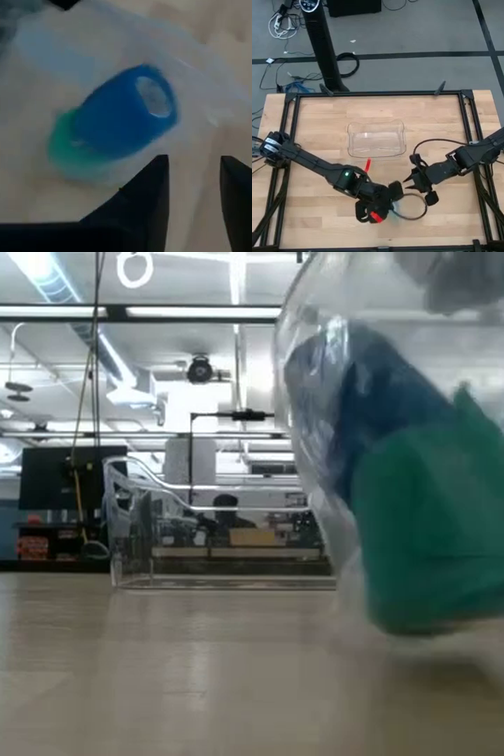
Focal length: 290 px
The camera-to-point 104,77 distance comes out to 322 mm.
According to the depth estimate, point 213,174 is 275 mm from the camera.
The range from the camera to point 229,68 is 336 mm.
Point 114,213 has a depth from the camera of 64 mm.
